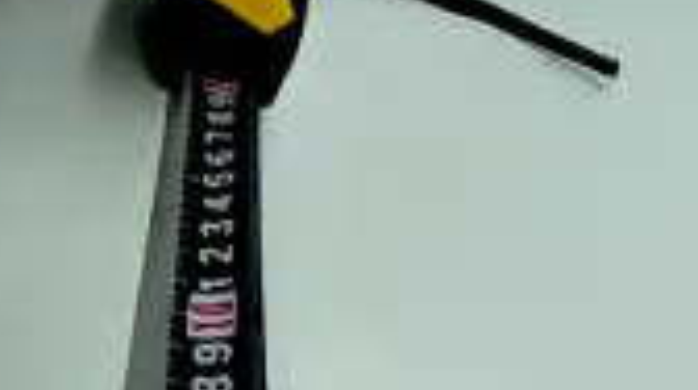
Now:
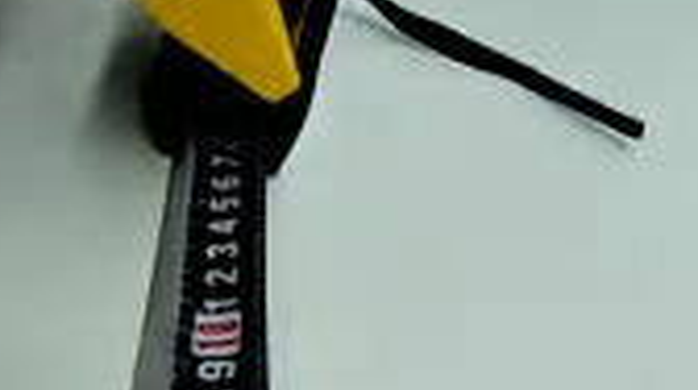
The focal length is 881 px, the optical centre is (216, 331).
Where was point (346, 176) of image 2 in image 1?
[338, 115]
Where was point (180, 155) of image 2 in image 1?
[177, 95]
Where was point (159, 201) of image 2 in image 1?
[158, 136]
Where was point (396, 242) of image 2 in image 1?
[387, 171]
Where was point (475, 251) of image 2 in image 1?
[463, 179]
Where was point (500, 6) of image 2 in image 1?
out of view
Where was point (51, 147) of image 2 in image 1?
[55, 86]
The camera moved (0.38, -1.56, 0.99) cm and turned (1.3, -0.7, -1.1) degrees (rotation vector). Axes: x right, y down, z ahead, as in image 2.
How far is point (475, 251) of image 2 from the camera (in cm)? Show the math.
In image 1: (463, 179)
Lens distortion: too large to triangulate
Depth by eye ≈ 25.3 cm
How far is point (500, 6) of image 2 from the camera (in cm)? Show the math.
In image 1: out of view, so can't triangulate
Depth by eye ≈ 37.7 cm
